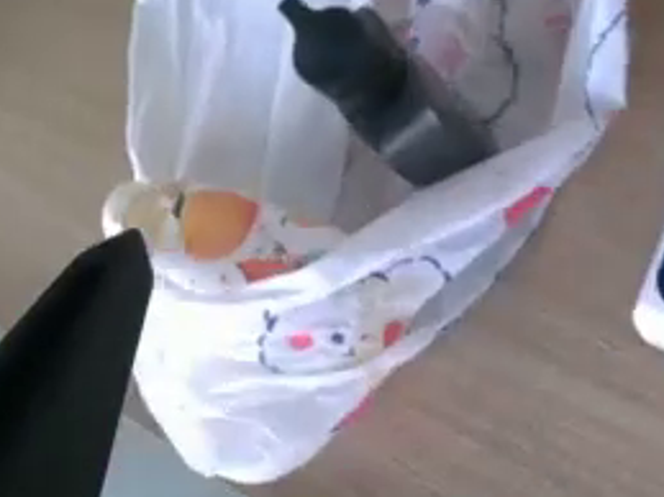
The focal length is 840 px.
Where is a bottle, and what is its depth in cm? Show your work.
Position in the image: (414, 121)
Endpoints: (346, 119), (411, 54)
Size in the image = √((411 − 346)² + (119 − 54)²) = 92 px
Actual size ≈ 3.8 cm
Distance = focal length × actual size ÷ size in the image = 840 × 3.8 ÷ 92 = 34.7 cm
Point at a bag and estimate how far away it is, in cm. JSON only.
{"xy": [321, 265], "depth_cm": 33.5}
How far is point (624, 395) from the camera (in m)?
0.372
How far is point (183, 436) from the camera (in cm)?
39.8
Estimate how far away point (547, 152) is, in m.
0.351
